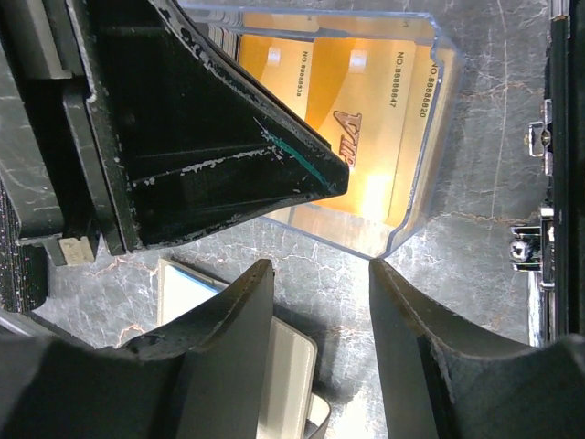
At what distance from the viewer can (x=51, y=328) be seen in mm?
472

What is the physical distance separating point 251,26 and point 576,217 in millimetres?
206

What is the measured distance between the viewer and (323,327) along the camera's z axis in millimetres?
258

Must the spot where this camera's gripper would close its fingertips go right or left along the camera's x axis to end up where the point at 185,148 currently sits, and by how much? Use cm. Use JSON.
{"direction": "left", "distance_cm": 4.4}

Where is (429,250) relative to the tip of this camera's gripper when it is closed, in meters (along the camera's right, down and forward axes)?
(0.064, -0.001, 0.061)

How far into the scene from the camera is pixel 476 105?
0.604 ft

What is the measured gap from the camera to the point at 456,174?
19.5cm

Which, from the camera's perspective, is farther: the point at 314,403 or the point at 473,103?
the point at 314,403

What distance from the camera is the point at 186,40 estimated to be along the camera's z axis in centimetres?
10.9

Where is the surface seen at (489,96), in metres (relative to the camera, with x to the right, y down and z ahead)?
(0.094, -0.059, 0.180)

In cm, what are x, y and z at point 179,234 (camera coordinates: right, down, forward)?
(-3.6, 0.5, 13.0)

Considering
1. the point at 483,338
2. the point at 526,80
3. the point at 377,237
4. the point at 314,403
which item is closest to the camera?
the point at 483,338

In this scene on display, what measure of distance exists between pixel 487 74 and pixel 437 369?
167 millimetres

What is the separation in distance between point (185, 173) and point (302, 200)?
0.145ft

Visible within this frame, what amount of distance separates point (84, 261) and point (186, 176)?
38 millimetres

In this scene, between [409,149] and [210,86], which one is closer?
[210,86]

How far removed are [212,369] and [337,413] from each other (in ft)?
0.748

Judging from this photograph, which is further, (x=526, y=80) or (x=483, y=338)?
(x=526, y=80)

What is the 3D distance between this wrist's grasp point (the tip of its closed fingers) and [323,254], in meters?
0.100

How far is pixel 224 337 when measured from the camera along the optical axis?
0.257 ft

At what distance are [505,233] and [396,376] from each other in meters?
0.130

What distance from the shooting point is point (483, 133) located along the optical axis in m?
0.185

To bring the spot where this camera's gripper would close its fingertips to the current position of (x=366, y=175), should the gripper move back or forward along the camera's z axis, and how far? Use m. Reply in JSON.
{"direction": "forward", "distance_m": 0.052}

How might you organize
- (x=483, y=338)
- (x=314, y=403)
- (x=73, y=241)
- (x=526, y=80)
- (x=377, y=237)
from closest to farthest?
(x=483, y=338) < (x=73, y=241) < (x=526, y=80) < (x=377, y=237) < (x=314, y=403)

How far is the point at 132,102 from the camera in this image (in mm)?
114

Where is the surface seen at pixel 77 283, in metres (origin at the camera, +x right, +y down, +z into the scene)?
(-0.219, 0.066, 0.420)

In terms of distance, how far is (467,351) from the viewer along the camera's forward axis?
0.063 m
